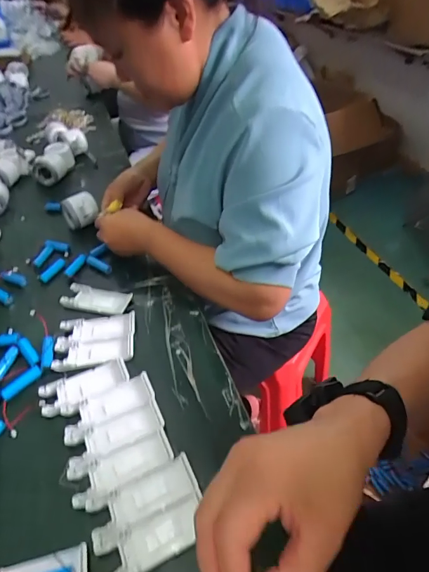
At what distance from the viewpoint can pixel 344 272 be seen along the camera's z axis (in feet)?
6.222

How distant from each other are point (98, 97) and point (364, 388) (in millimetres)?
1466

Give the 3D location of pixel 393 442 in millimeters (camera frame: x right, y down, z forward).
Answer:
(139, 122, 302)

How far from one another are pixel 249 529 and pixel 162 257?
1.409 ft

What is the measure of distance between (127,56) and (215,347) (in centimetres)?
41.7

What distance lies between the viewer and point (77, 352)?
536 millimetres

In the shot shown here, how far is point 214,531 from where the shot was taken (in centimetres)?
23.0

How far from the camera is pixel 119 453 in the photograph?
42.1cm

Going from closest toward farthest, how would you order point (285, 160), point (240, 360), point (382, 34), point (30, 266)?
point (285, 160)
point (30, 266)
point (240, 360)
point (382, 34)

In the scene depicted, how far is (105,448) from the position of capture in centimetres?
42.7

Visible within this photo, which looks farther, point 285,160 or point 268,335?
point 268,335

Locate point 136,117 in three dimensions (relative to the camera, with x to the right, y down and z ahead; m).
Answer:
(-0.280, -0.608, 1.403)

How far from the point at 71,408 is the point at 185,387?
0.450 feet

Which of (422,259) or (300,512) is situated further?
(422,259)

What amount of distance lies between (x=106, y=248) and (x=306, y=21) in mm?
2086

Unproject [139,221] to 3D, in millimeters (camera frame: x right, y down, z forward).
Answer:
(-120, -102, 619)

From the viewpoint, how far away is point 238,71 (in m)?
0.495

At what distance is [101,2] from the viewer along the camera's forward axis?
0.447 m

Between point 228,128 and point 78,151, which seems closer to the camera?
point 228,128

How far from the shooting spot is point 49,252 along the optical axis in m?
0.693

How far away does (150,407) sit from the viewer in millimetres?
453

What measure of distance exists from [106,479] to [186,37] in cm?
54.0

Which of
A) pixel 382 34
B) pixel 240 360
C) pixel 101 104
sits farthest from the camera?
pixel 382 34
